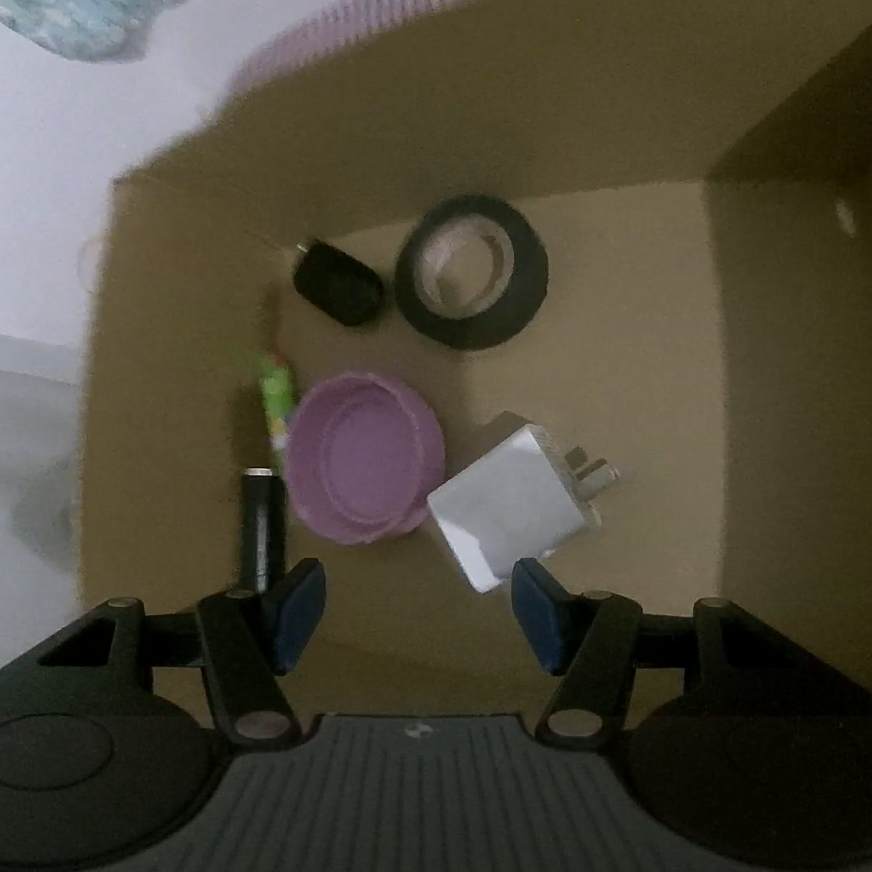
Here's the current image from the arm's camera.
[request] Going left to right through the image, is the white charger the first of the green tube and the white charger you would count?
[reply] no
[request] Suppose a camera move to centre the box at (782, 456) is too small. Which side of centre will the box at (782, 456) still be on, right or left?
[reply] right
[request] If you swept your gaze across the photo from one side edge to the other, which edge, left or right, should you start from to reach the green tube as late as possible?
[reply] right
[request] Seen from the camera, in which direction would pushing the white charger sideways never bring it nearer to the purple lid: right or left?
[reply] right
